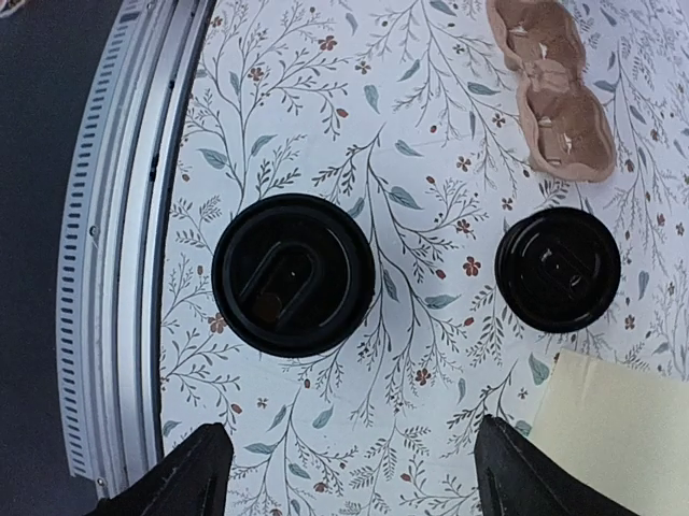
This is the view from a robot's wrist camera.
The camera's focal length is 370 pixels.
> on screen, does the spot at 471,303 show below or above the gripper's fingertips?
above
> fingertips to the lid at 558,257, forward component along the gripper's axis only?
15.1 centimetres
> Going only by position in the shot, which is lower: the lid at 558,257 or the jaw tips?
the jaw tips
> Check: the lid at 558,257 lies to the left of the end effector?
no
